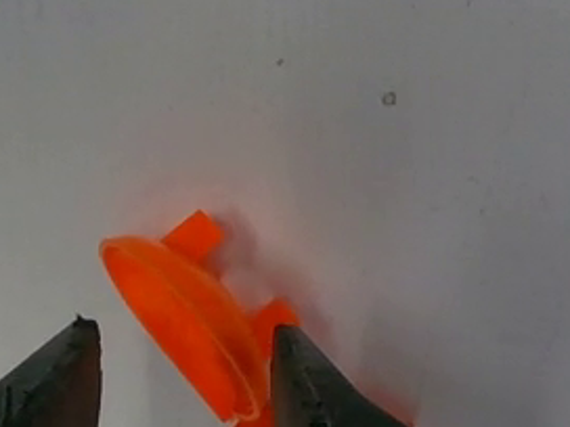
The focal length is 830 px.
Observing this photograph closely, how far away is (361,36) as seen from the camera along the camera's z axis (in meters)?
0.158

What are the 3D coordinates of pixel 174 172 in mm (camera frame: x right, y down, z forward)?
(-24, -9, 176)

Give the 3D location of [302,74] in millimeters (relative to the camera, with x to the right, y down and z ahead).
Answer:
(3, -27, 163)

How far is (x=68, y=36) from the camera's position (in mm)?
175

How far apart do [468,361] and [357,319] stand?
2.3 centimetres

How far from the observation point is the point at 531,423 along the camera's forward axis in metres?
0.168

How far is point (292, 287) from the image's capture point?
17.5 centimetres

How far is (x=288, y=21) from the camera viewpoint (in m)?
0.161

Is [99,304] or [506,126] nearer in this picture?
[506,126]

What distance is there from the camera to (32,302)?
195 millimetres

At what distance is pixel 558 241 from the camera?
0.157m

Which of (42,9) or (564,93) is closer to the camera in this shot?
(564,93)

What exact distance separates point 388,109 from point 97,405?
78 mm

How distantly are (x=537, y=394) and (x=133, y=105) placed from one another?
101 mm

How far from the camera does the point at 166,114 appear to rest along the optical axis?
0.173m

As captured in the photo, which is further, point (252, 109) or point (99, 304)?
point (99, 304)

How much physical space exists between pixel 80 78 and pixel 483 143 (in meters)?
0.085

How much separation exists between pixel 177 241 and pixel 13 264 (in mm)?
48

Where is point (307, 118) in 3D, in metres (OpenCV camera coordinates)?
(0.004, -0.019, 0.165)

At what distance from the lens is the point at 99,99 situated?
0.176 meters

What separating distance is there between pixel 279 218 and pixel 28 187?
61 mm
